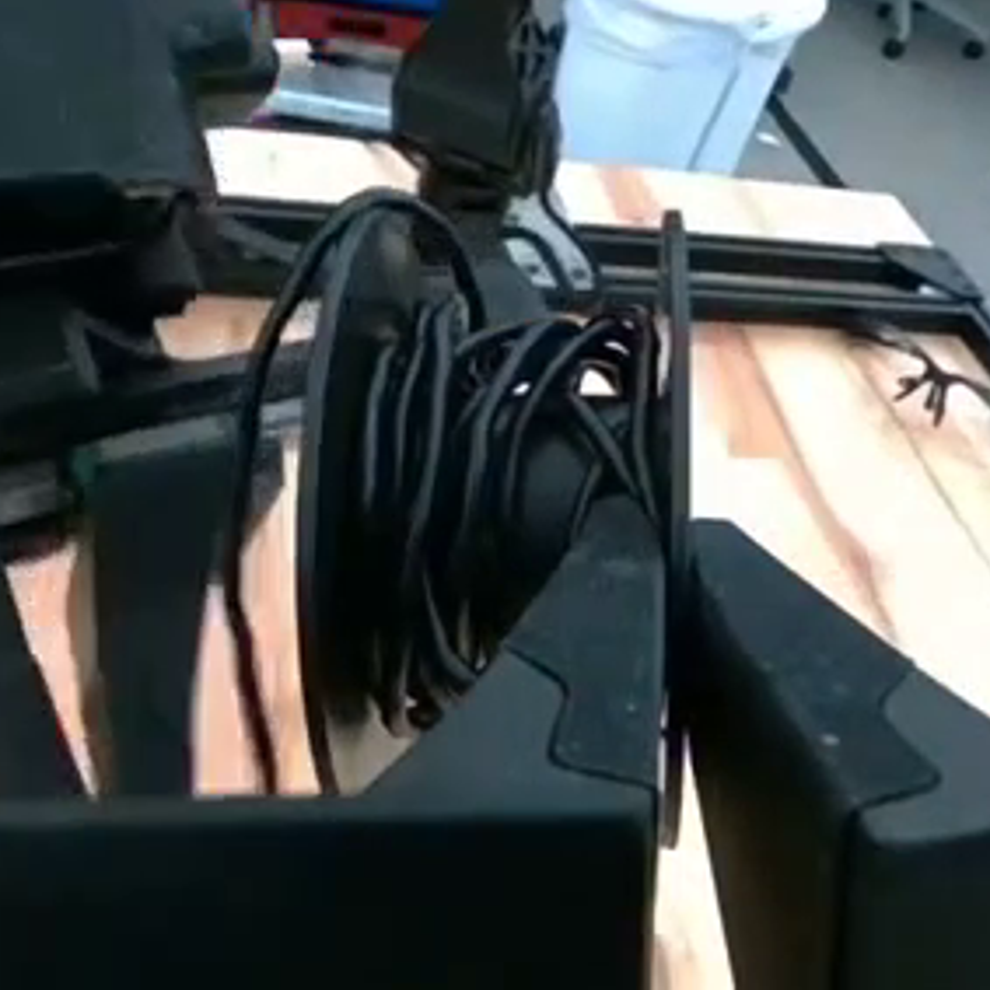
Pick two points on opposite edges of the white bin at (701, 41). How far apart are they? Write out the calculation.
Actual size ≈ 36.6 cm
Edges: (569, 28), (789, 51)
Size in the image = √((789 − 569)² + (51 − 28)²) = 221 px
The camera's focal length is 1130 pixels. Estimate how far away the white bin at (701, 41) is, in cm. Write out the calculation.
Depth = focal length × actual size ÷ size in the image = 1130 × 36.6 ÷ 221 = 187.1 cm
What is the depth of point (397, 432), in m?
0.127
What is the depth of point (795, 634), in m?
0.079
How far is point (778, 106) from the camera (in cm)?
299.1
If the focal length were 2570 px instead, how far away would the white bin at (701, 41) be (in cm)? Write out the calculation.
Depth = focal length × actual size ÷ size in the image = 2570 × 36.6 ÷ 221 = 425.6 cm
